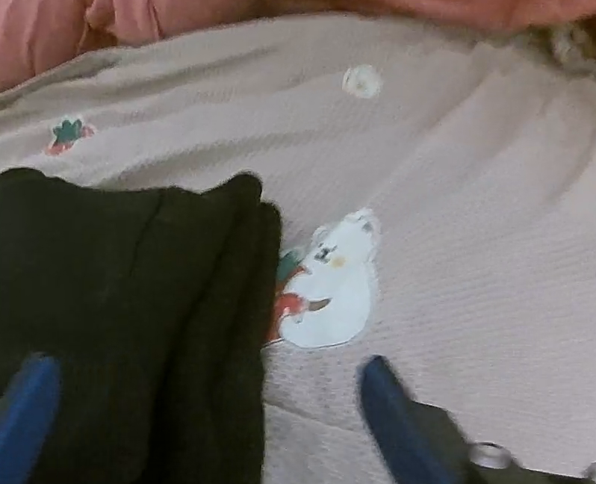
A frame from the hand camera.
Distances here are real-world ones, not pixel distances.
The straight-line distance between point (141, 166) and point (116, 213) is 12 cm.
The Euclidean distance from point (75, 119) to point (354, 260) measures 33 cm.
Of the pair point (116, 213) and point (254, 28), the one farther out is point (254, 28).
Taking depth into account, point (25, 45) and point (381, 429) are 56 cm apart.
The depth at point (381, 429) is 9 cm.
